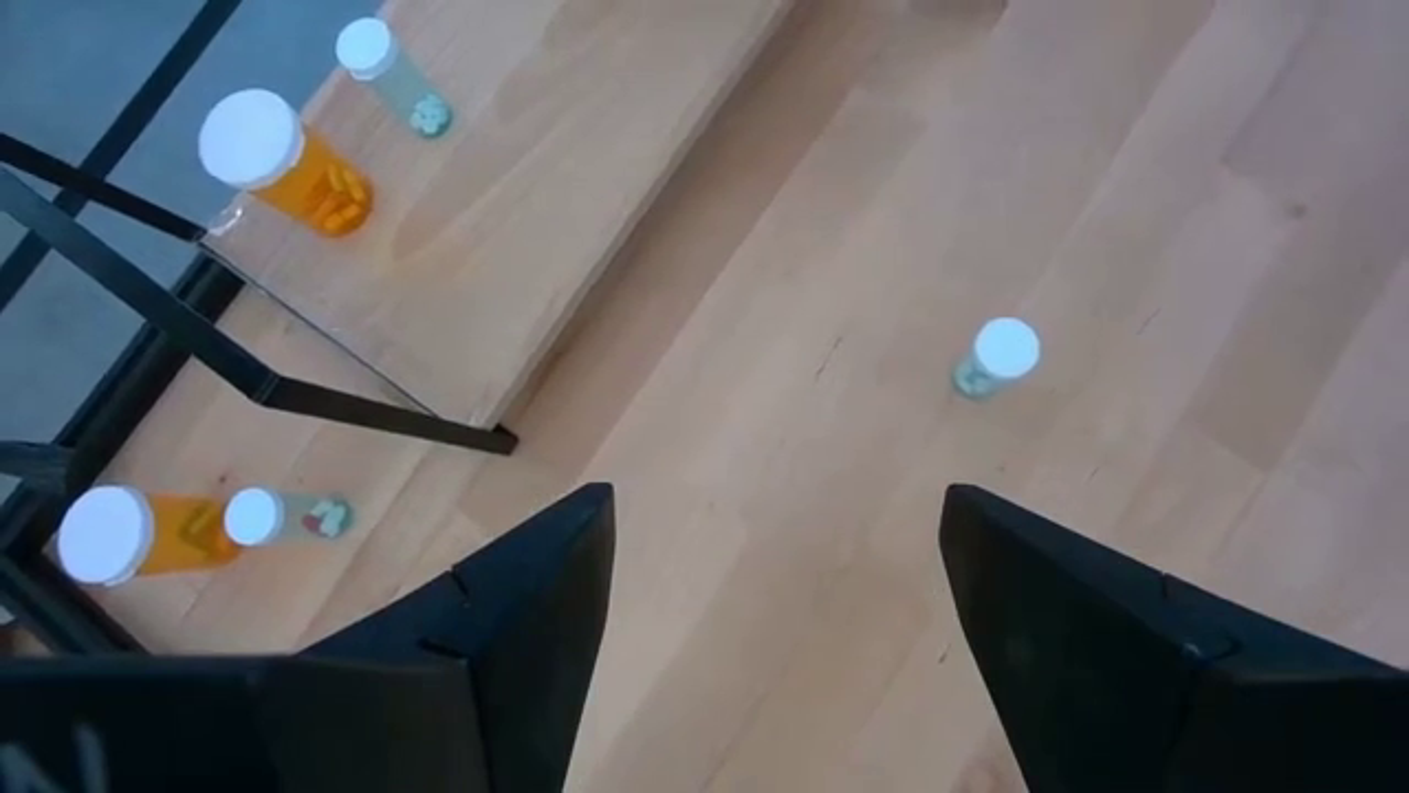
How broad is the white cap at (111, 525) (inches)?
1.8 in
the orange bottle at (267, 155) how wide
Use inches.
1.5 in
